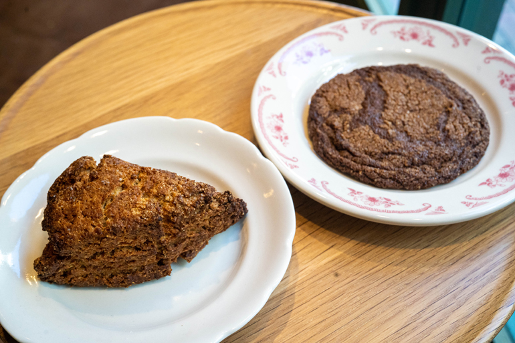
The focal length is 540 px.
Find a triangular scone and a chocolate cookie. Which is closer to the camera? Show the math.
Triangular scone: at (126, 223), depth ≈ 25.8 cm
Chocolate cookie: at (397, 127), depth ≈ 33.5 cm
Compare the depths: 25.8 < 33.5
Answer: triangular scone
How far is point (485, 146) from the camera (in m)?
0.326
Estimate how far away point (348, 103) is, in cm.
34.8
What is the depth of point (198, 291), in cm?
27.1
